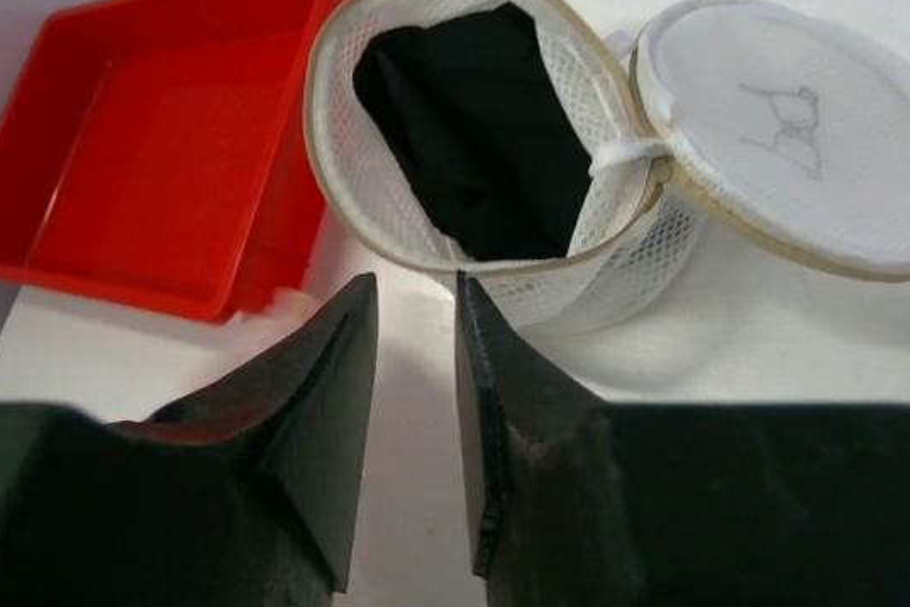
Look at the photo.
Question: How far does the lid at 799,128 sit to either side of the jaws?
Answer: 16.4 centimetres to the right

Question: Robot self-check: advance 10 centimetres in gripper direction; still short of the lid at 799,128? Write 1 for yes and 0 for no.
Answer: 1

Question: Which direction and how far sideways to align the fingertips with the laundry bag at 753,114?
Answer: 14.1 centimetres to the right

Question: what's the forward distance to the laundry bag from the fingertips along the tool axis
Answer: 13.5 centimetres

